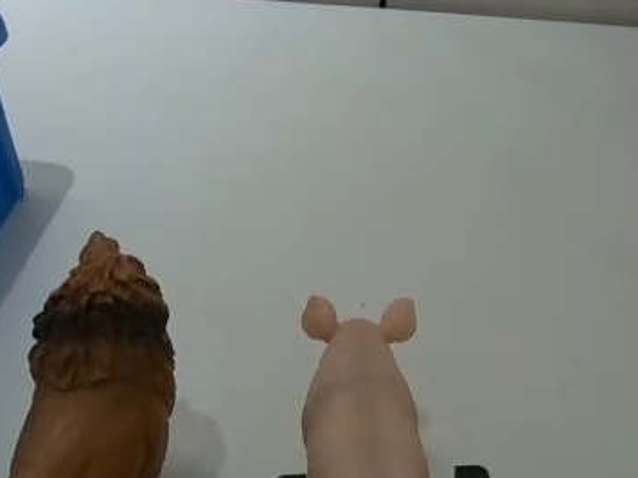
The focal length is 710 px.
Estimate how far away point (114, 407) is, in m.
0.16
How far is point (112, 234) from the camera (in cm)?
28.5
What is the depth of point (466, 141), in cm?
35.0
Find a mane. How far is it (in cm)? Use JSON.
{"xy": [99, 327], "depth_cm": 16.0}
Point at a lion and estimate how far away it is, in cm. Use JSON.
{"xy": [96, 432], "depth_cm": 15.4}
